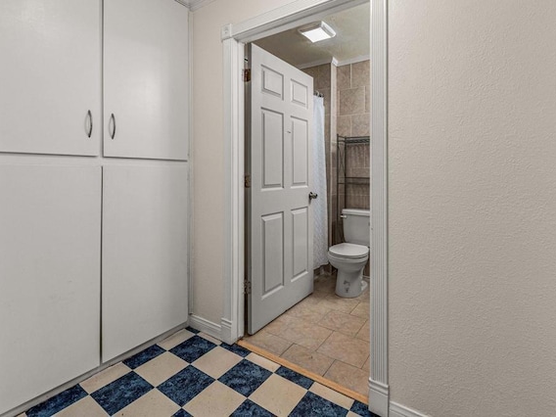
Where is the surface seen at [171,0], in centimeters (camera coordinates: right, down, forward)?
(-68, -134, 200)

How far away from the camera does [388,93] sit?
1340 millimetres

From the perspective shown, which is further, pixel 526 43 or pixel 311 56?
pixel 311 56

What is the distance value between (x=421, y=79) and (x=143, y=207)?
5.35 feet

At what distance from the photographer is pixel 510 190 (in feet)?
3.65

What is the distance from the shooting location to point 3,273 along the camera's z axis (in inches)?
53.3

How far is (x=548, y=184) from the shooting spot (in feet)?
3.45

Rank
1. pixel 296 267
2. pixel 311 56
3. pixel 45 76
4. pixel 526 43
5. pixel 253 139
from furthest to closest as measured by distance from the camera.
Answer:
pixel 311 56, pixel 296 267, pixel 253 139, pixel 45 76, pixel 526 43

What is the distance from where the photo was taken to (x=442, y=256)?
1246mm

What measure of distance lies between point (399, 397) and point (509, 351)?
497 mm

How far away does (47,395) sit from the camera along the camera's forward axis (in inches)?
59.7

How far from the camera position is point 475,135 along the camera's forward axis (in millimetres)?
1168

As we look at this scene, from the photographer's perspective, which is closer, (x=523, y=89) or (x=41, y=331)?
(x=523, y=89)

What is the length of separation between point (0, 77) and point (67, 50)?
1.09 ft

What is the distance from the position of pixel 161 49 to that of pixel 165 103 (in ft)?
1.07

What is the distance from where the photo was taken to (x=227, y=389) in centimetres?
160

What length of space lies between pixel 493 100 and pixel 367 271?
98.9 inches

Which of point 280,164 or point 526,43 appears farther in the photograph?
point 280,164

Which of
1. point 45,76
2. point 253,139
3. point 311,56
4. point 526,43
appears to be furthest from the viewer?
point 311,56

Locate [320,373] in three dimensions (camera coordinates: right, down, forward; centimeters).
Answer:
(24, 93, 175)

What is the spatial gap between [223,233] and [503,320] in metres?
1.51

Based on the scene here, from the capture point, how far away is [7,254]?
53.6 inches

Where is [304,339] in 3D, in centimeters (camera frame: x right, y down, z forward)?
(19, 90, 212)
